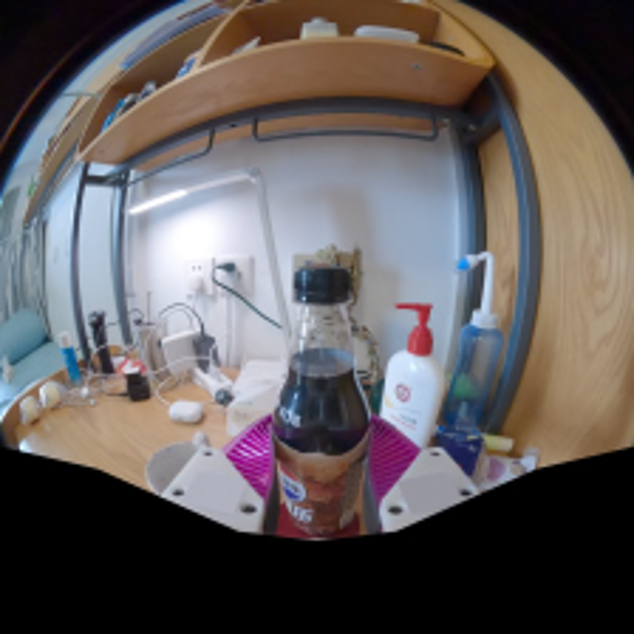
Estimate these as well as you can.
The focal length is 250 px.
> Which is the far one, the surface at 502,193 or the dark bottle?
the surface at 502,193
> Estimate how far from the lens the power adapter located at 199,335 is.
45.4 cm
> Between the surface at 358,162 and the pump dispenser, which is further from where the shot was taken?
the surface at 358,162
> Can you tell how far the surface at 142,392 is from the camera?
36.5 cm
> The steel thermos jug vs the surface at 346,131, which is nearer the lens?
No steel thermos jug in view, so I can't say.
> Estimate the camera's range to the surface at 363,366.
47.0 cm
